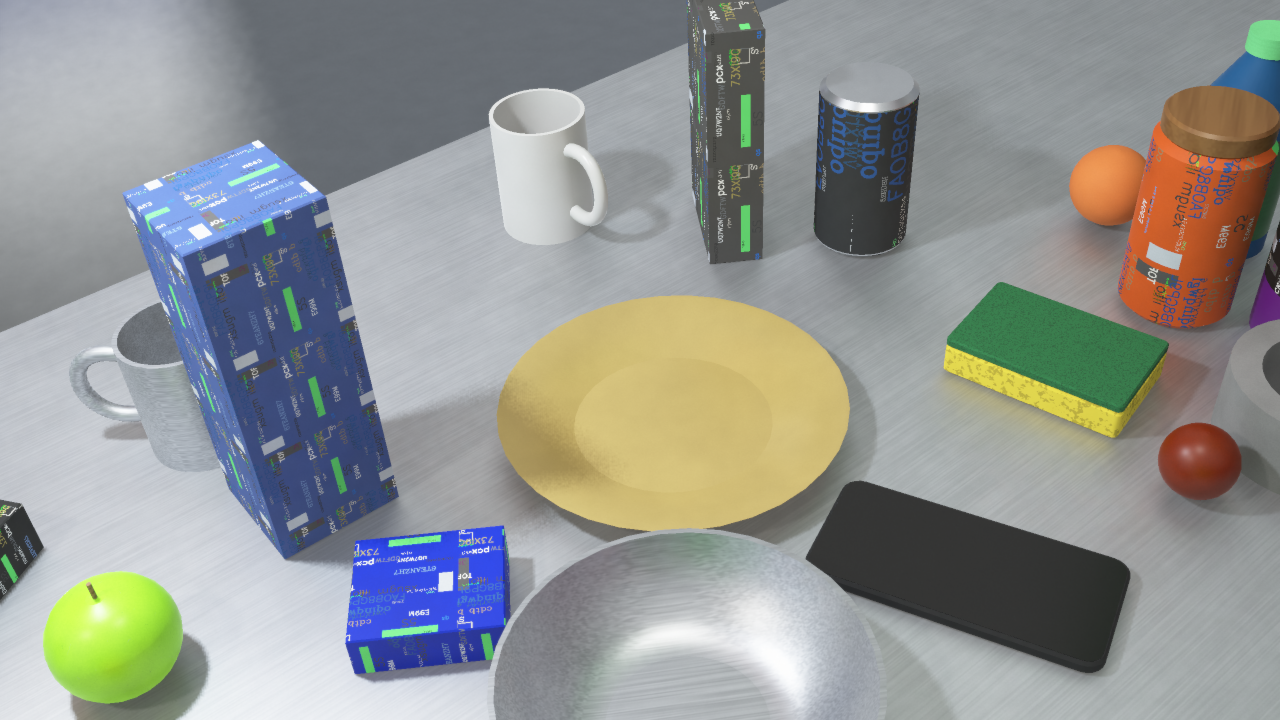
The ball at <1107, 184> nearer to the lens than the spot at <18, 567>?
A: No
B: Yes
A
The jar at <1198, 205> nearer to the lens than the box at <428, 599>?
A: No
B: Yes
A
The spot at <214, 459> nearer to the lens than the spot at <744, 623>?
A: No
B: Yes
A
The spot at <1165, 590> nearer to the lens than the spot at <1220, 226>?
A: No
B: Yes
B
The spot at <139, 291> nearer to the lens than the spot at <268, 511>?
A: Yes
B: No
B
